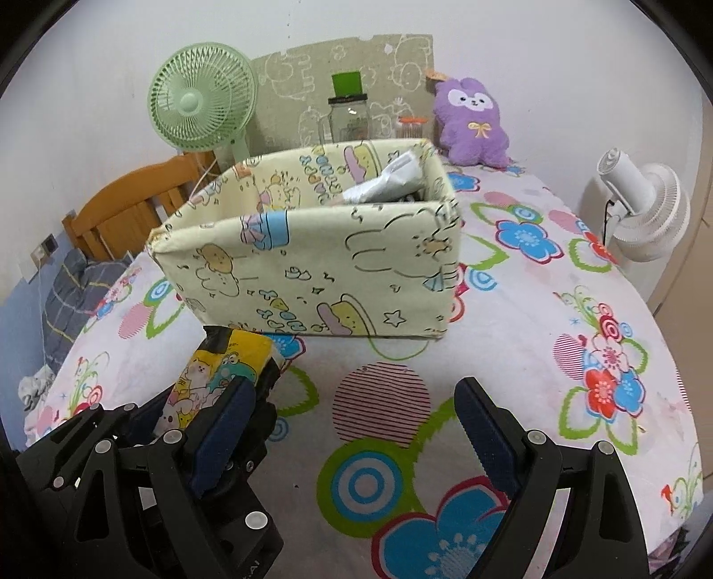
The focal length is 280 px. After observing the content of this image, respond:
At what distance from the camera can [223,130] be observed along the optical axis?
35.9 centimetres

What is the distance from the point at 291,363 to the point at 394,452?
0.090 m

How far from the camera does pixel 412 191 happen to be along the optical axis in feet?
0.567

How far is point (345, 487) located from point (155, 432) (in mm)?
103

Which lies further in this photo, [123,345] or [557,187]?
[557,187]

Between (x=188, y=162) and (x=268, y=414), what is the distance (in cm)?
71.1

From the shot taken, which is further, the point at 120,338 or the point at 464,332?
the point at 120,338

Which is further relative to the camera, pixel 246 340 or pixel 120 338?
pixel 120 338

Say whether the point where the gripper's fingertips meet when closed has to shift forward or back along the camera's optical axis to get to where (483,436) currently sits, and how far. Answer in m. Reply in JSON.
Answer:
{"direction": "back", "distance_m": 0.047}

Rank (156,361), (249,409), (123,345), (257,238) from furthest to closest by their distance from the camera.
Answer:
(123,345) → (156,361) → (257,238) → (249,409)

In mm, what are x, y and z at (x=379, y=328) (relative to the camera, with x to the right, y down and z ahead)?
(16, 15, 174)

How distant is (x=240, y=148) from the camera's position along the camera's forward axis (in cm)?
45.6

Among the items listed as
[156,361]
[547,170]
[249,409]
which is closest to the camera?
[249,409]

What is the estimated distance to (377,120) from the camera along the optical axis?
504 mm

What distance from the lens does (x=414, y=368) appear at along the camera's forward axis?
6.57 inches

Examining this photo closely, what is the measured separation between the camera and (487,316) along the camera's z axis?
186 millimetres

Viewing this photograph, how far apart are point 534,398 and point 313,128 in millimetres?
639

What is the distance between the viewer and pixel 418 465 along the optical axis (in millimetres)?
124

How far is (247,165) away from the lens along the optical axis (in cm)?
24.2

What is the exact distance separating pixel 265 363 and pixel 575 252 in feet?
1.024

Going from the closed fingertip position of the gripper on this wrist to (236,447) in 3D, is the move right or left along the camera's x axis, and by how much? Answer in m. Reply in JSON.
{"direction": "left", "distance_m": 0.048}

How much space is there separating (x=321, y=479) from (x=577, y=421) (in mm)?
157

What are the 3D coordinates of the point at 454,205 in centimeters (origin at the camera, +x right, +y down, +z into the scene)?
(4.4, -4.4, 11.1)

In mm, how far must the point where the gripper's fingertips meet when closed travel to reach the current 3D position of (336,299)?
52

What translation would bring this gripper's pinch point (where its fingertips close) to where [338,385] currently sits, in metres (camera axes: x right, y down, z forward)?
(-0.011, 0.013, 0.036)

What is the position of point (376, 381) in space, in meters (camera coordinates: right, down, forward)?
(0.013, 0.046, 0.164)

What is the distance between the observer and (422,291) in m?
0.147
